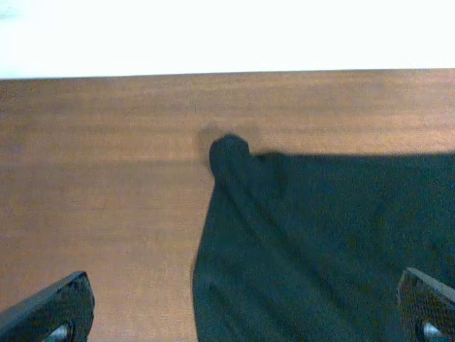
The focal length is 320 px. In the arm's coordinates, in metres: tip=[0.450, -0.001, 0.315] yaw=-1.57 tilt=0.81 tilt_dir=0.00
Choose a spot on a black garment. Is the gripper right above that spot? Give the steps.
Black garment: pixel (322, 222)
Spot straight below the gripper: (242, 291)
Offset right in the image: about 0.107 m
Offset up in the image: about 0.091 m
Image right, in the arm's axes = (cos(yaw), sin(yaw)) = (cos(-1.57), sin(-1.57)) = (0.001, -1.000)
Image up, in the arm's axes = (-sin(yaw), cos(yaw)) = (1.000, 0.001)
Move = offset right * image right + offset up * image up = 0.107 * (0.001, -1.000) + 0.091 * (1.000, 0.001) = (0.091, -0.107) m
Goal = tip + move = (0.450, -0.001) + (0.091, -0.107) = (0.541, -0.108) m
Length of the move = sqrt(0.091^2 + (-0.107)^2) = 0.140 m
Lined up (within 0.02 m)? 0.140 >= 0.02, so no
